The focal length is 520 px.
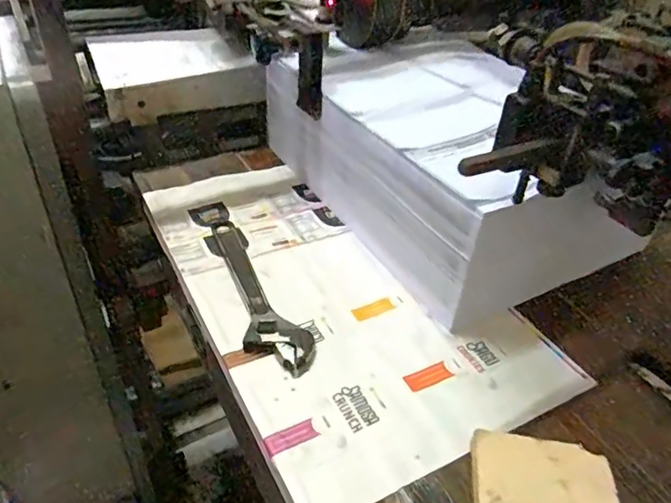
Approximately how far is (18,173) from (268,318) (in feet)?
1.087

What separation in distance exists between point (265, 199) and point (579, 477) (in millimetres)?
461

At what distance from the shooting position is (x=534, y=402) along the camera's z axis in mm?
449

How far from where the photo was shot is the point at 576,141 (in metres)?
0.365

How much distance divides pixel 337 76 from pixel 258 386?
384 millimetres

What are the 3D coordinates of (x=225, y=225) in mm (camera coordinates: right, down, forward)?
(-132, -32, 626)

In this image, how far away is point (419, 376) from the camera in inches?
18.27

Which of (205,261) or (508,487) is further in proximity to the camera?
(205,261)

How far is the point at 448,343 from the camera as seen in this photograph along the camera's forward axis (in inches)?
19.49

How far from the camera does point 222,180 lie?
69.8cm

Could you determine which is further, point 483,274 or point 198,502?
point 198,502

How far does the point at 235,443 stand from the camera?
44.99 inches

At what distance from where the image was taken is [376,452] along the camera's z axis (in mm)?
407

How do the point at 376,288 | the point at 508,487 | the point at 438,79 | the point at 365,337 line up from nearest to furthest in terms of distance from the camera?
1. the point at 508,487
2. the point at 365,337
3. the point at 376,288
4. the point at 438,79

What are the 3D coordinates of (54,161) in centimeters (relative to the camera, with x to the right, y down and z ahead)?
(-31.8, -10.2, 58.9)

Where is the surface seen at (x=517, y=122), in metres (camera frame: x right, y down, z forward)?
(0.132, -0.094, 0.377)

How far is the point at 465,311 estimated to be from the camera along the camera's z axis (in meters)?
0.518

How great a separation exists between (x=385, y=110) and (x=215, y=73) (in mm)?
261

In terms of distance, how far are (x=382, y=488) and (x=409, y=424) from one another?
0.060 m

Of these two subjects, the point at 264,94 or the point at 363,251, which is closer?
the point at 363,251

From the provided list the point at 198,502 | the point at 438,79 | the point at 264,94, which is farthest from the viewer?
the point at 198,502

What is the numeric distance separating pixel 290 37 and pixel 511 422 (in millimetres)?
446

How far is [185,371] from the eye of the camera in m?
1.205
